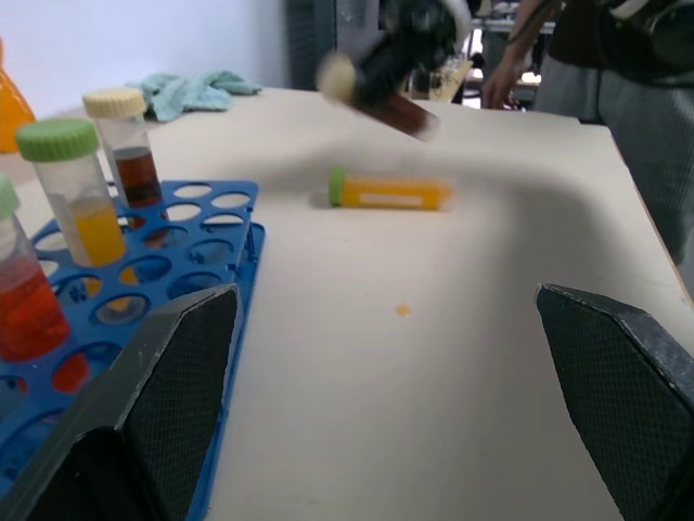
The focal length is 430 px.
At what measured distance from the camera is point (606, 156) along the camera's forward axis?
0.511 meters

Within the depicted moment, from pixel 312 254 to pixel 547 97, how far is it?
2.704 feet

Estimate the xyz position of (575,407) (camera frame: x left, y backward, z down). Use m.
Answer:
(-0.045, -0.083, 0.028)

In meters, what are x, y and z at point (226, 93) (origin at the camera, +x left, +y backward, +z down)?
(0.194, -0.691, -0.281)

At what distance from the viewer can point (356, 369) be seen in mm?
230

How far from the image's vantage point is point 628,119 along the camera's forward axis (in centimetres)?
81.1

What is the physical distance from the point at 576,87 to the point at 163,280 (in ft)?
3.101

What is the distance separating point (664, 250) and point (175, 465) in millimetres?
393

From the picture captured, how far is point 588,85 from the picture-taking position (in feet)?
2.818

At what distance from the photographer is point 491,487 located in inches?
6.87

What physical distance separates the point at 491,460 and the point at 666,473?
13.7 centimetres

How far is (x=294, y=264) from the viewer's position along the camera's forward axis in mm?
313

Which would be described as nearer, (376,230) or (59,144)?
(59,144)

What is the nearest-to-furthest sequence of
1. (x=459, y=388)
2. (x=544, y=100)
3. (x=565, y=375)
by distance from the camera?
(x=565, y=375) < (x=459, y=388) < (x=544, y=100)

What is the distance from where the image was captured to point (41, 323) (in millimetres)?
177

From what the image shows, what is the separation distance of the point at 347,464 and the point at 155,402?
0.467 feet

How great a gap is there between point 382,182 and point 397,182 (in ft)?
0.045

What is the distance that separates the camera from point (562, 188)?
1.404ft

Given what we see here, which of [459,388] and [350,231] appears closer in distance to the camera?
[459,388]

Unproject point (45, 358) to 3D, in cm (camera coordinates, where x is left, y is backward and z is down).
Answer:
(12.7, -17.9, 3.9)

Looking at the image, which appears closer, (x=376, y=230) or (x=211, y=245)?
(x=211, y=245)

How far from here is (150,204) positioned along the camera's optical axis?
293mm

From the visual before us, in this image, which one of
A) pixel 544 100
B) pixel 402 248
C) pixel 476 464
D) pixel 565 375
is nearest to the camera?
pixel 565 375
